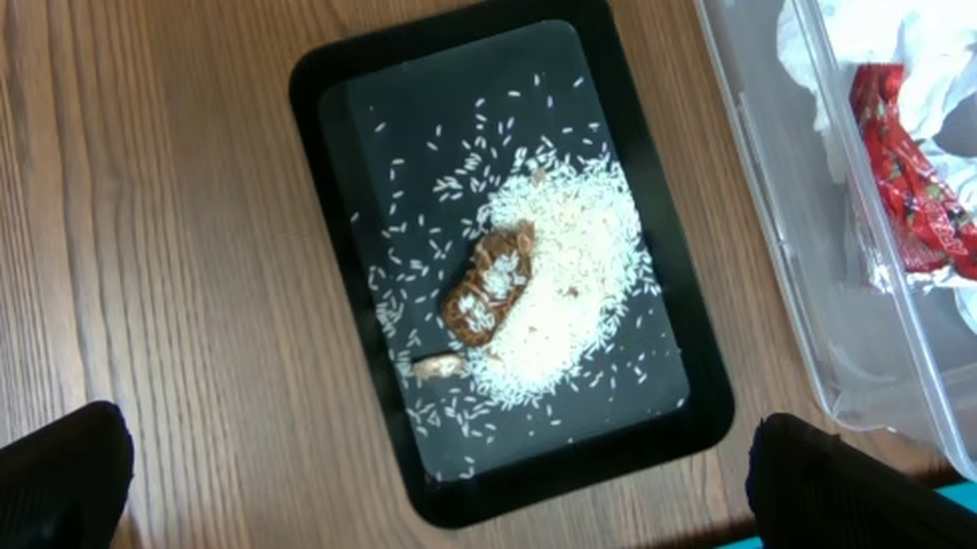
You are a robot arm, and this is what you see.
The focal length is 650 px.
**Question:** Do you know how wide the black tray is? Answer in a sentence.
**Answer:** I'd estimate 19.9 centimeters.

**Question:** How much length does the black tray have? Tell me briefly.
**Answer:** around 28.7 centimeters

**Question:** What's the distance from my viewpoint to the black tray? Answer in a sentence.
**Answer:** The black tray sits about 39.6 centimeters away.

